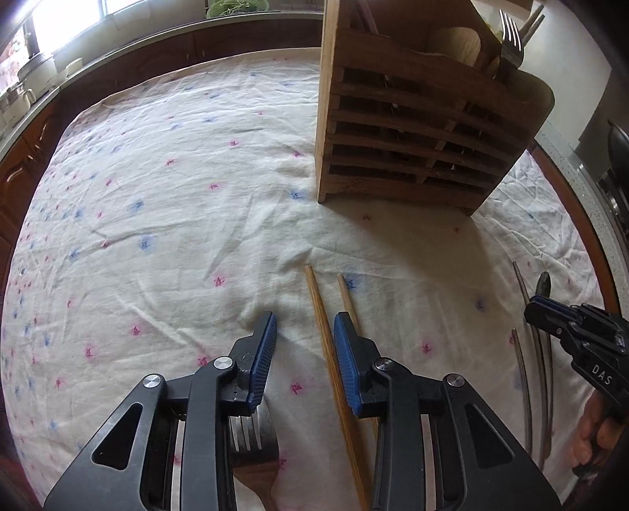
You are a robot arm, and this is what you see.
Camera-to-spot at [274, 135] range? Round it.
20 centimeters
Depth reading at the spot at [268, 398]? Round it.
11 centimeters
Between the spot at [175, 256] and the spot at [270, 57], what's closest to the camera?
the spot at [175, 256]
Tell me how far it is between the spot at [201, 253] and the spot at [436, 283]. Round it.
15 centimeters
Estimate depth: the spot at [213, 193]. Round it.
16 centimeters
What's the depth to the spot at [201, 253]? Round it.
14 centimeters
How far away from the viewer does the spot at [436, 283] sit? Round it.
14 centimeters
